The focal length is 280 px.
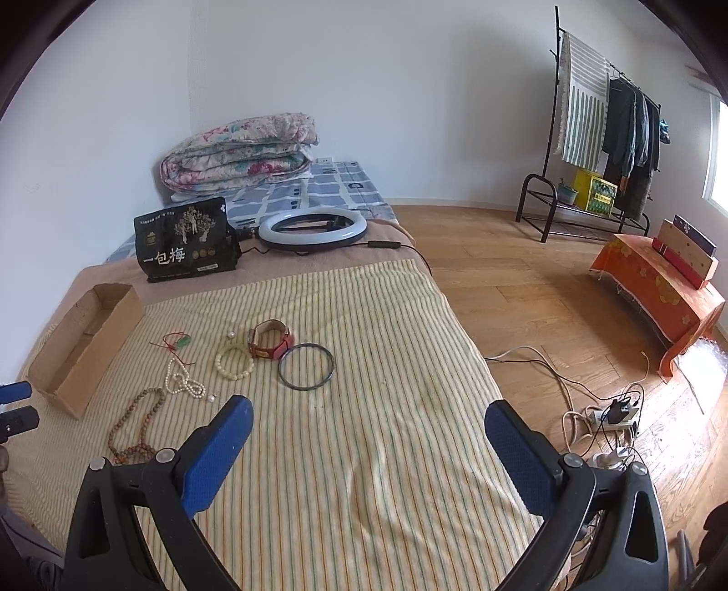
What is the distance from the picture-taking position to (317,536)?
0.187 metres

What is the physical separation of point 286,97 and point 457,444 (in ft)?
5.756

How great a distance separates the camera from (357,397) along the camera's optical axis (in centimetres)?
30.5

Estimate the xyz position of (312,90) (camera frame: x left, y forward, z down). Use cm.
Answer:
(30.3, 118.9, -129.0)

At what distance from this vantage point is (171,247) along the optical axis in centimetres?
46.1

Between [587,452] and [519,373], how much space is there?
32.1cm

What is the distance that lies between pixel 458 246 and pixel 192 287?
120.8 centimetres

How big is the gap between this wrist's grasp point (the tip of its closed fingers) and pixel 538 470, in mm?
84

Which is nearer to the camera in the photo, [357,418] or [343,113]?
[357,418]

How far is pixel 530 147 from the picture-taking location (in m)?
1.502

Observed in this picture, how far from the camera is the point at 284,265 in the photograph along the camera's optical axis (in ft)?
1.705

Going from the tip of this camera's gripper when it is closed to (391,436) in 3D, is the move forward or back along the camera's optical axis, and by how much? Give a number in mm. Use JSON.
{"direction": "forward", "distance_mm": 136}

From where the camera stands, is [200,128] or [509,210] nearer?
[200,128]

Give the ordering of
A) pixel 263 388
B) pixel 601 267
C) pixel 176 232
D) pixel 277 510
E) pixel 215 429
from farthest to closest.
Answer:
pixel 601 267
pixel 176 232
pixel 263 388
pixel 277 510
pixel 215 429

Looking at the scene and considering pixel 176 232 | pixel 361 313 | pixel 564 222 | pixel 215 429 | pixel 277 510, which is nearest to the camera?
pixel 215 429

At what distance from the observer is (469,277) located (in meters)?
1.105

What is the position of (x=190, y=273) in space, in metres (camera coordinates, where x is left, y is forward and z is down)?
(0.361, 0.492, -0.088)

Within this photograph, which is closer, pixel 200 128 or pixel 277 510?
pixel 277 510

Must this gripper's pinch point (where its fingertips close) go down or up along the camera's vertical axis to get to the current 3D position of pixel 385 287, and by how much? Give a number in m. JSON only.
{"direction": "up", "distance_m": 0.084}

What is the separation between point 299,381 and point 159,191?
1.309 metres

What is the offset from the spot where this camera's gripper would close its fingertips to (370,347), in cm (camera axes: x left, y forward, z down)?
(-0.4, 23.2, 0.4)

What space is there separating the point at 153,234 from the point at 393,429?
57.7 centimetres

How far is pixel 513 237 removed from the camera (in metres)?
1.462

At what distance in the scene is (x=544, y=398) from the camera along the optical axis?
64.3 cm

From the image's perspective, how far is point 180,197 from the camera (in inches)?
40.01

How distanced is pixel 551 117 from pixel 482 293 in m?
1.675

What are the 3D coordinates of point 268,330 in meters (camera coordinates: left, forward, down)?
(0.138, 0.379, 0.019)
